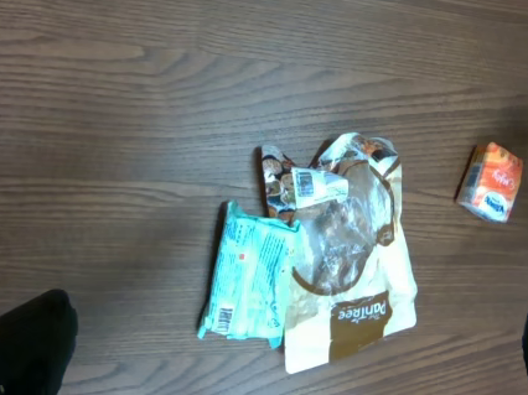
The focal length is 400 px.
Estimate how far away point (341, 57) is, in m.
0.416
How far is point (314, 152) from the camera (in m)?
0.406
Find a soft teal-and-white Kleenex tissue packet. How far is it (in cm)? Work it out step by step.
Pixel: (249, 291)
Endpoints: (239, 338), (267, 218)
Size in pixels = √((267 − 239)² + (338 − 218)²) = 123 px
Real size ≈ 11.4 cm
Depth = focal length × real size / size in pixels = 400 × 11.4 / 123 = 37.1 cm
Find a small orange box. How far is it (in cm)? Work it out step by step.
Pixel: (492, 178)
Endpoints: (479, 216), (503, 149)
Size in pixels = √((503 − 479)² + (216 − 149)²) = 71 px
Real size ≈ 7.8 cm
Depth = focal length × real size / size in pixels = 400 × 7.8 / 71 = 43.9 cm
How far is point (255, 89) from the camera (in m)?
0.390
